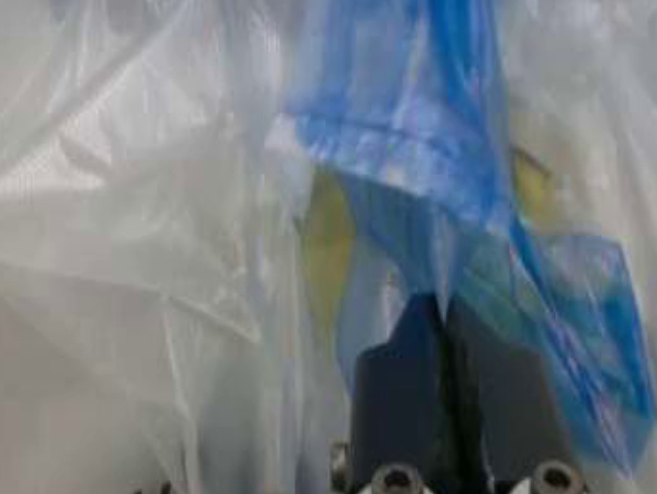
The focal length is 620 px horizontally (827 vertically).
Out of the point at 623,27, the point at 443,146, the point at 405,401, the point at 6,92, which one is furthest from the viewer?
the point at 623,27

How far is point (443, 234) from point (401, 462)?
0.048 m

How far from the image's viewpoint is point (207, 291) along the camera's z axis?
19.8cm

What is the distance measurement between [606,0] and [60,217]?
183 millimetres

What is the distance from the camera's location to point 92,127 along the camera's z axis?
0.616 ft

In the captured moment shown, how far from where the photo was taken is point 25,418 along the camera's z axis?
0.640ft

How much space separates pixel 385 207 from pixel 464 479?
0.057 m

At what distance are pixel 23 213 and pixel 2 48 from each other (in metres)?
0.033

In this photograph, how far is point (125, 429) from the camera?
8.03 inches

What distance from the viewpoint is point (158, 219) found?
195 millimetres

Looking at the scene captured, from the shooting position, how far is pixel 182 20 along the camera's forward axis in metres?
0.191

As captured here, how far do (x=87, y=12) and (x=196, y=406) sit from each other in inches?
3.61

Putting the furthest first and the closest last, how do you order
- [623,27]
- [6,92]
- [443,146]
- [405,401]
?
1. [623,27]
2. [6,92]
3. [443,146]
4. [405,401]

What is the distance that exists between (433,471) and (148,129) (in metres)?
0.134

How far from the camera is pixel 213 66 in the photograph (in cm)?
19.4

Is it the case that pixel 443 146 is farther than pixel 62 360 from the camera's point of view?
No

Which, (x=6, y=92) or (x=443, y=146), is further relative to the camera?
(x=6, y=92)

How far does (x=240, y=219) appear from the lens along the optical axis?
19.7 centimetres

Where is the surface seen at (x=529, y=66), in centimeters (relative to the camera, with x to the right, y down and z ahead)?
(6.9, -4.6, 21.1)

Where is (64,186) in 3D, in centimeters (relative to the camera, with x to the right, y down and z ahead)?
(-7.5, -1.2, 18.7)

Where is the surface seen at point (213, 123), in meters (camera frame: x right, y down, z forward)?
(-0.034, -0.027, 0.195)

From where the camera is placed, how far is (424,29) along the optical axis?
134 millimetres

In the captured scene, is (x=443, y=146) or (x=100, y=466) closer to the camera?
(x=443, y=146)
